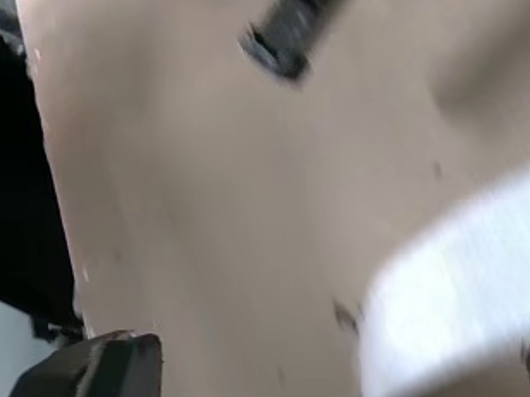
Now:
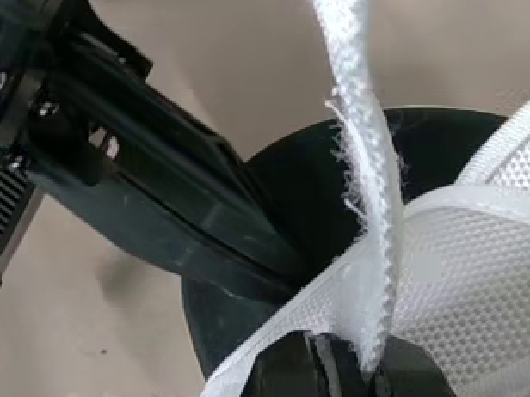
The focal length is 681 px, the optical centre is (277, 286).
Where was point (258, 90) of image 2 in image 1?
out of view
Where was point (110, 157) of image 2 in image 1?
out of view
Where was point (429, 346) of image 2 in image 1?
out of view
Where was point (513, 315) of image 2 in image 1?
out of view
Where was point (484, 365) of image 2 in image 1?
out of view
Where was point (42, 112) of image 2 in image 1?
out of view
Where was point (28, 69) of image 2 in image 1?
out of view
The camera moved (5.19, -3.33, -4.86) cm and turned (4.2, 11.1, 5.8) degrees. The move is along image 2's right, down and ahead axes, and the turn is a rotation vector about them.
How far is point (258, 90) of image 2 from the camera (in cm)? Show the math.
Match in image 1: out of view, so can't triangulate
Estimated depth: about 20.3 cm
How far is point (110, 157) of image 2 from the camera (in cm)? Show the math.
Match in image 1: out of view, so can't triangulate
Estimated depth: about 14.8 cm
